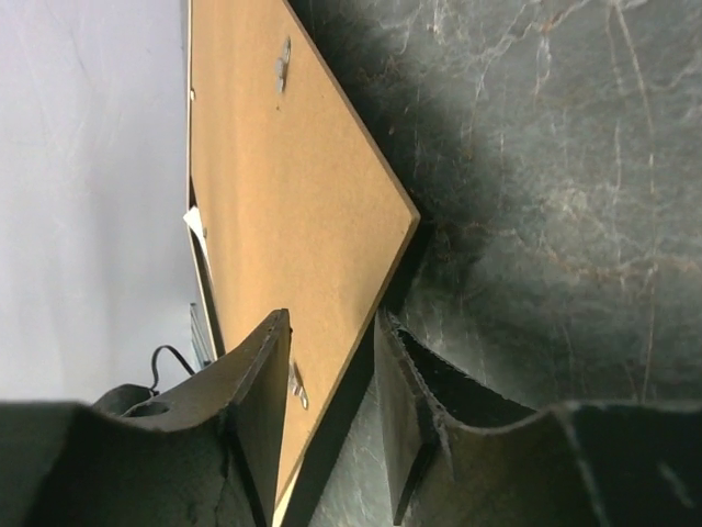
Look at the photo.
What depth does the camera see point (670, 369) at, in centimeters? 8.8 cm.
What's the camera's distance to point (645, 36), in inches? 3.5 in.
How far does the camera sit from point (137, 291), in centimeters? 82.2 cm.
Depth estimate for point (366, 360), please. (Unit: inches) 7.8 in.
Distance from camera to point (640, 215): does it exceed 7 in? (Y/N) N.
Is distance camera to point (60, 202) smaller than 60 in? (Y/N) Y.
